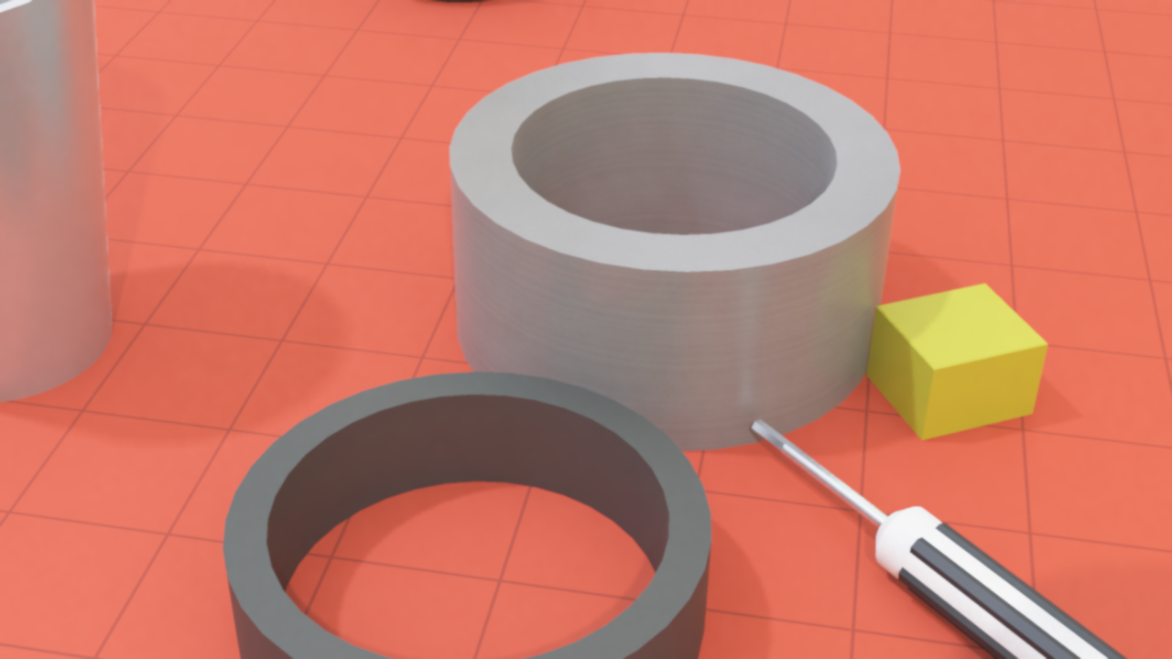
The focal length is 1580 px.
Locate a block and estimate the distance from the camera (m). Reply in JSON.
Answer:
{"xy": [955, 361], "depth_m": 0.349}

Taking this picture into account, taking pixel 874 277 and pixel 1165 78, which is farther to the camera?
pixel 1165 78

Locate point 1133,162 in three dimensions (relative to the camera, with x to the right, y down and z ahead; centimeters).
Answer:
(16.1, -4.9, 46.7)

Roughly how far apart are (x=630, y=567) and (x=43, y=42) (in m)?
0.16

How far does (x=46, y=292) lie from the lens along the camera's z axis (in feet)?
1.16

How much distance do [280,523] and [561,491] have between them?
63 millimetres

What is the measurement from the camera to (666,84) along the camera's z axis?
40.2cm

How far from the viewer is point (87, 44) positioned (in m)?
0.34

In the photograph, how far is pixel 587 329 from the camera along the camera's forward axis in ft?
1.12

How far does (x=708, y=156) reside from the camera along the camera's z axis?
1.352 feet

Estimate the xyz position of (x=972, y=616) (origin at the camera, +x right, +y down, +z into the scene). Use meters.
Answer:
(0.073, 0.054, 0.300)

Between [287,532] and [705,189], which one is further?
[705,189]

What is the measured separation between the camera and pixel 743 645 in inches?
12.07

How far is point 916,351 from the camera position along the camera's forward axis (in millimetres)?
353

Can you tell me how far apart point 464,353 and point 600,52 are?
176 mm

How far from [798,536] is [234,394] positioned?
135 mm

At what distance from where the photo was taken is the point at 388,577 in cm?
32.1
